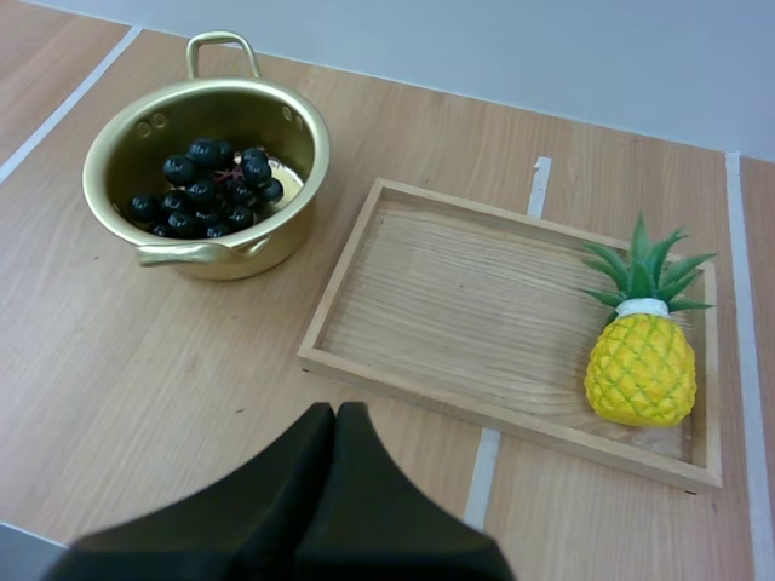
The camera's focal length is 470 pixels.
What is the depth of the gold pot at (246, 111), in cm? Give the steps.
Physical size: about 16.0 cm
Opposite edges: (140, 99), (294, 251)
Apparent size = sqrt((294 - 140)^2 + (251 - 99)^2) = 216 px
Distance = focal length * physical size / apparent size = 470 * 16.0 / 216 = 34.8 cm
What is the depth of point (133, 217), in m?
0.32
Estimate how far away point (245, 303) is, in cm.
34.5
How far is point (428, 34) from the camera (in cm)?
41.7
